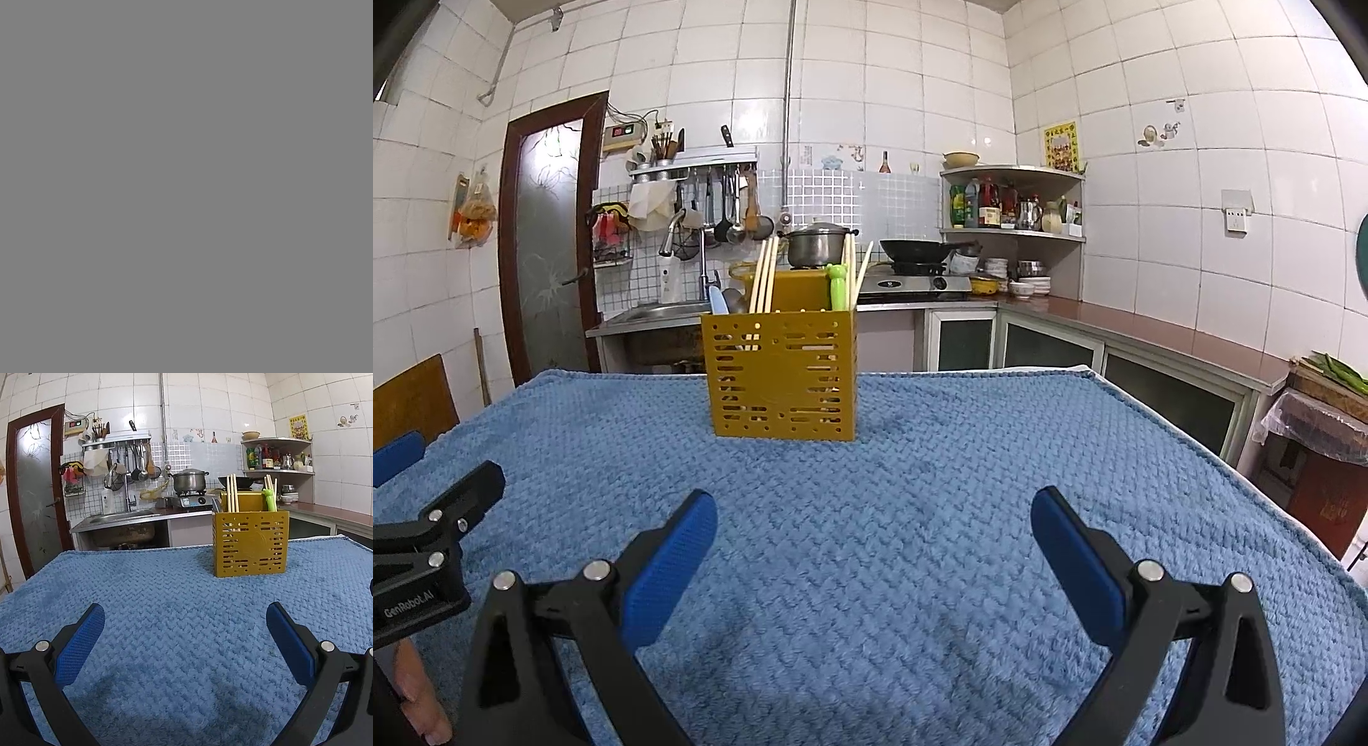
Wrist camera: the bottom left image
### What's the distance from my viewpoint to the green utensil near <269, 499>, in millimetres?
That's 394 mm.

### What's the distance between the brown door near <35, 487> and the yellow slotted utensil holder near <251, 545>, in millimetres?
Roughly 1893 mm.

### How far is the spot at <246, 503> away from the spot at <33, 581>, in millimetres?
Estimated: 556 mm.

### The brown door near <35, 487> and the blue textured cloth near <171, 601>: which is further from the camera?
Probably the brown door.

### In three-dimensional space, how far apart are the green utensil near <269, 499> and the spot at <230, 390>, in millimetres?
Just about 2046 mm.

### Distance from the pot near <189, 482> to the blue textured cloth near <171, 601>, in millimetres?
They're about 1208 mm apart.

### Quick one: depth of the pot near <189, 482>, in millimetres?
The depth is 1354 mm.

